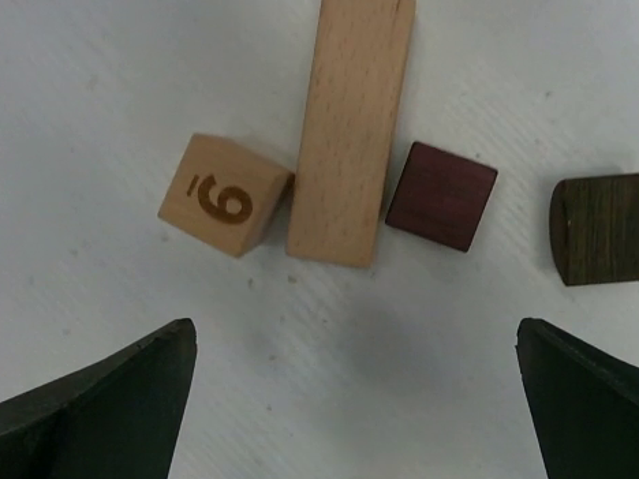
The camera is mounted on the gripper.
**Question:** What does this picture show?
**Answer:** It's a view from above of a few light and dark wooden-looking blocks on a pale surface, with a gripper's two black fingers reaching in from the bottom corners.

**Question:** Camera distance of the long tan plank located at (351, 123)?
**Answer:** 17.1 centimetres

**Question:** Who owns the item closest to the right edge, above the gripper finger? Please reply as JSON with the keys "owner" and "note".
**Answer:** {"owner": null, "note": "I can't tell who owns it from a photo."}

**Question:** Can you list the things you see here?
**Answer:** A tan cube with a number on it, a long tan plank, a dark red cube, a dark brown block with a curved side, and two black gripper fingers.

